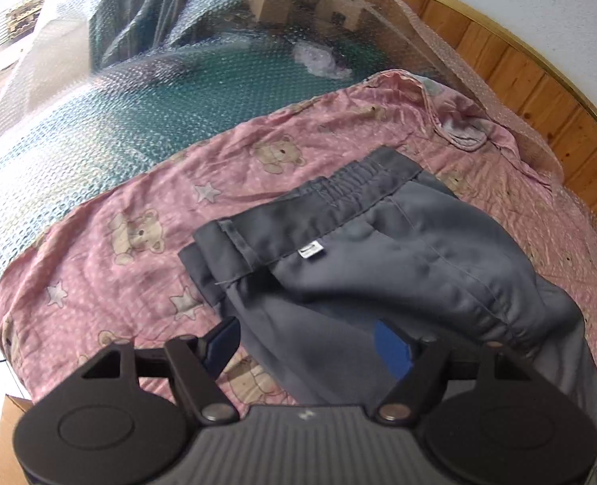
what is distance of point (96,241) to the camera
[millimetres]
It's roughly 230 millimeters from the lens.
Give me the depth of point (68,251). [millimetres]
217 millimeters from the camera.
At what distance from the camera does point (506,363) appear? [millimetres]
Maybe 72 millimeters.
How far away from the viewer does point (446,211) sit? [millimetres]
Point (446,211) sits about 258 millimeters away.
How far is point (96,241) from point (388,203)? [millimetres]
approx 272 millimeters
